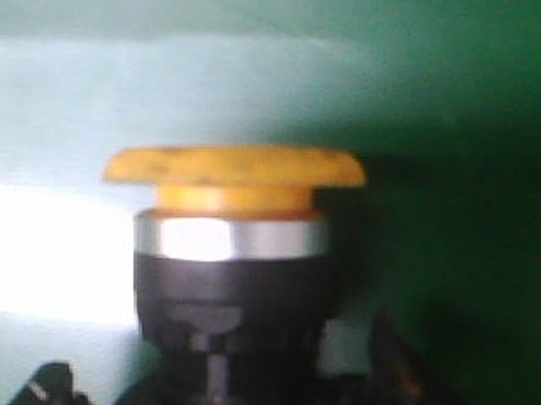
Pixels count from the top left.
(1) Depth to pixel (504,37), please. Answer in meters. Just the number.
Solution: 0.138
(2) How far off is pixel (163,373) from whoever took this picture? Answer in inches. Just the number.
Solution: 4.1
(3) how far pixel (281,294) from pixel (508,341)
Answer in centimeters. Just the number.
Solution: 5.1
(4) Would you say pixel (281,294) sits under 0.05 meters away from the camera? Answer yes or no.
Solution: no
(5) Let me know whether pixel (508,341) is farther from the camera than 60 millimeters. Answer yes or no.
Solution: yes
